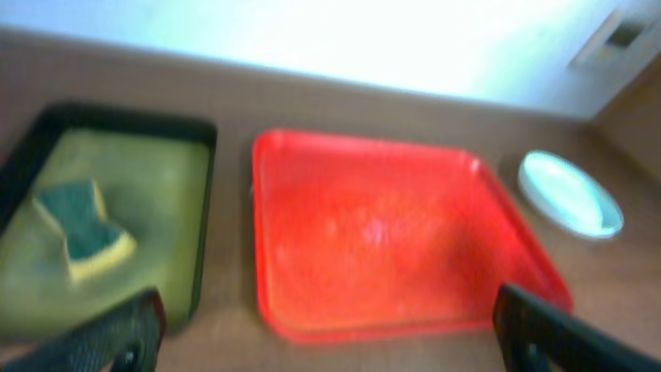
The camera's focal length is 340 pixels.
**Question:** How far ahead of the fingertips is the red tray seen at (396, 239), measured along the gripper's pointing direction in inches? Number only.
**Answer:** 11.5

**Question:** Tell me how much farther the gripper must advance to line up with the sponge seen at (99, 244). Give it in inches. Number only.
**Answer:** 6.9

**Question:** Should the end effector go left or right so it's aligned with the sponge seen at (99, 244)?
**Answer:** left

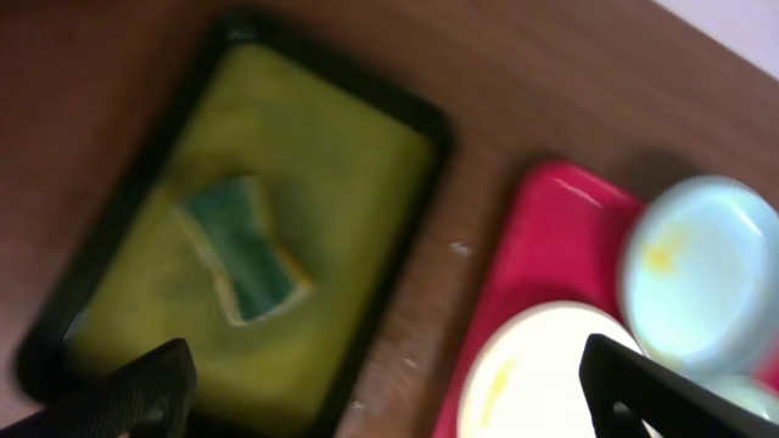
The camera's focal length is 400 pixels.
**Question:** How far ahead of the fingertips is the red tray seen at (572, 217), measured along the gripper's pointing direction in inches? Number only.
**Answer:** 10.0

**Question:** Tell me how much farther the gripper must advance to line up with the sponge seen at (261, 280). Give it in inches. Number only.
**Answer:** 6.1

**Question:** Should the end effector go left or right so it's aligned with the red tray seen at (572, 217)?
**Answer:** right

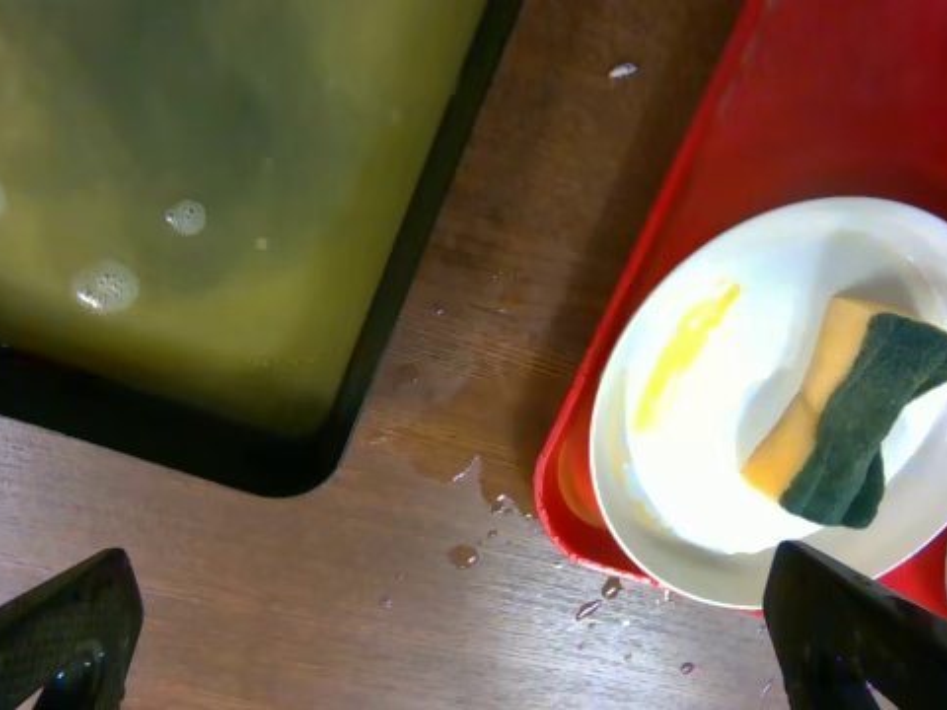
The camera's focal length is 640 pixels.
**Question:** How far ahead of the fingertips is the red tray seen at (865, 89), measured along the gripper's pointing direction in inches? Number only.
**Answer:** 7.8

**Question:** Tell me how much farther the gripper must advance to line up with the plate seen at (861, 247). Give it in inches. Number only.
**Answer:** 7.4

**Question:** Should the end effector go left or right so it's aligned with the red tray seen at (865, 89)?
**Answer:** right

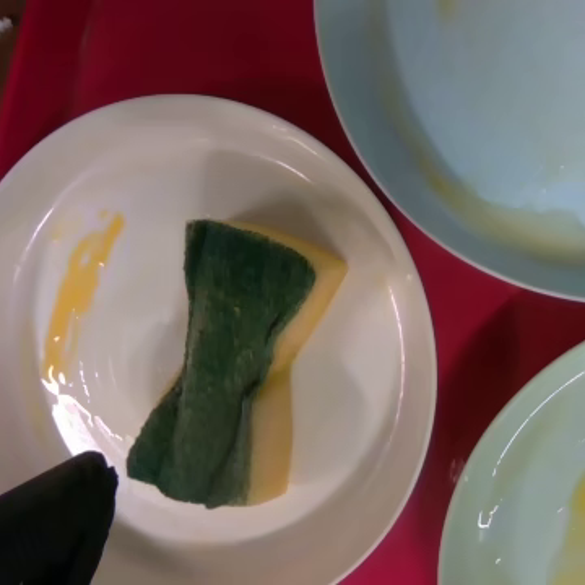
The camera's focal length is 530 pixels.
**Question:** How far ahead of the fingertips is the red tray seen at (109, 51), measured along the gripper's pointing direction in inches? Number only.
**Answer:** 6.2

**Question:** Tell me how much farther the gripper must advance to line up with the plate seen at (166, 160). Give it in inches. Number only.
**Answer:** 5.2

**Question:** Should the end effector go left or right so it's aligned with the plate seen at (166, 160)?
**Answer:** left

